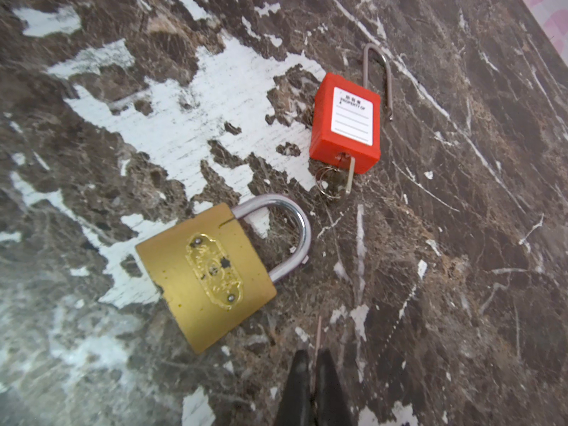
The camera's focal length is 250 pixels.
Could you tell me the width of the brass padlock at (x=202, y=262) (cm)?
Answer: 4.6
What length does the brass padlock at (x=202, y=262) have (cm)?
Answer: 7.0
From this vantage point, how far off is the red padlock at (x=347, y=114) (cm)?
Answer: 14.5
